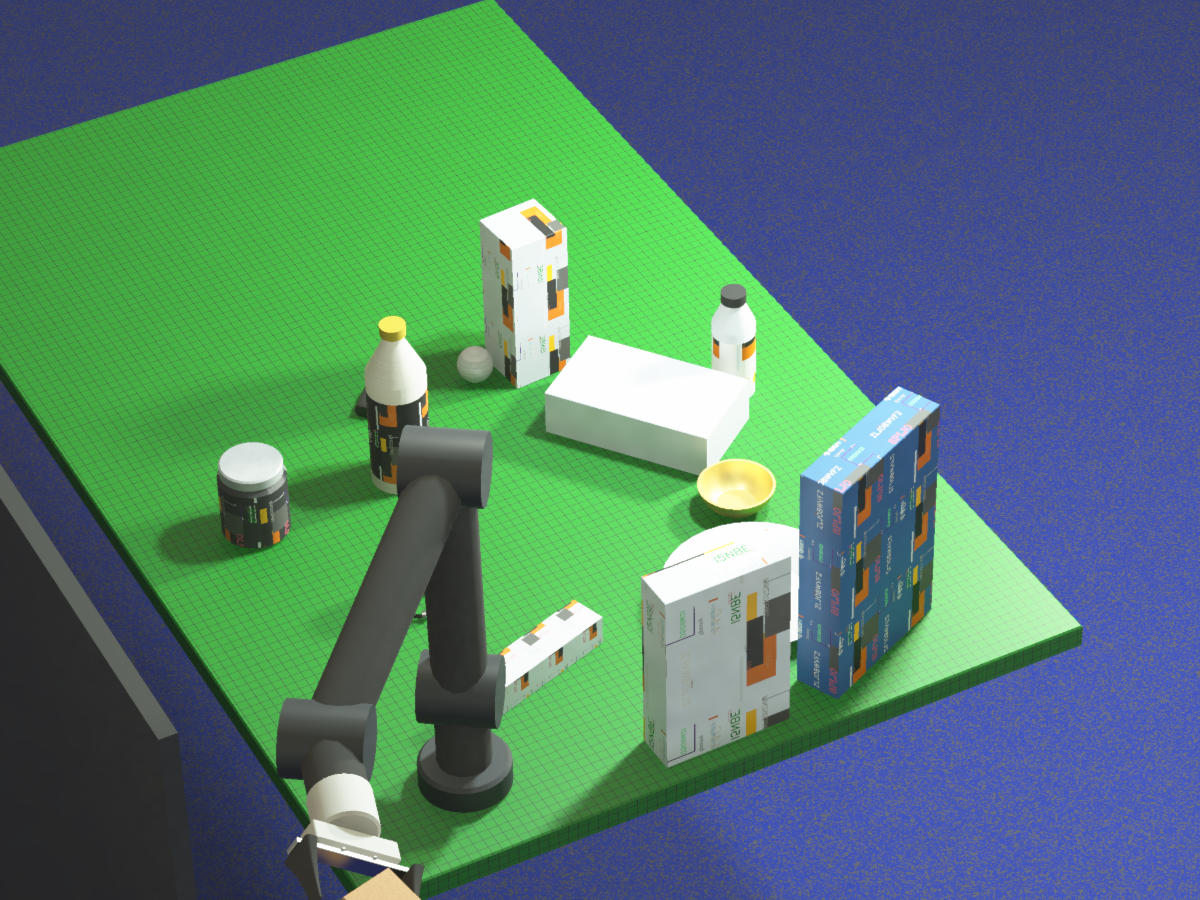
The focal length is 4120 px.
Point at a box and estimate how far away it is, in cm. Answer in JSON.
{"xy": [647, 405], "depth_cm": 471.1}
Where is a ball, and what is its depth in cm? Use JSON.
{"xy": [475, 364], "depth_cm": 481.4}
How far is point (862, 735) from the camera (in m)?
5.523
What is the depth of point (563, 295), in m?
4.791
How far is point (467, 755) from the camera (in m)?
4.259
